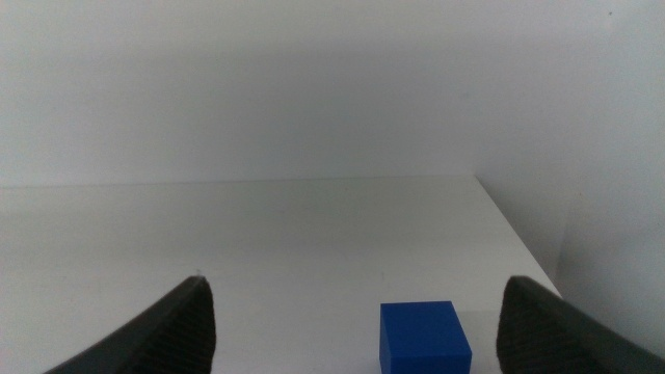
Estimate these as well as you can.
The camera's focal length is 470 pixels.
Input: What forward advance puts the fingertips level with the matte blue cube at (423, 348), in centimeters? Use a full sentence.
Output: Depth-wise, along the approach, the matte blue cube at (423, 348) lies in front of the fingers by 14.7 centimeters.
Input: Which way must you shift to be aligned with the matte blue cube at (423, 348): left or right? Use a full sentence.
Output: Aligning the TCP with the matte blue cube at (423, 348) requires a shift to the right.
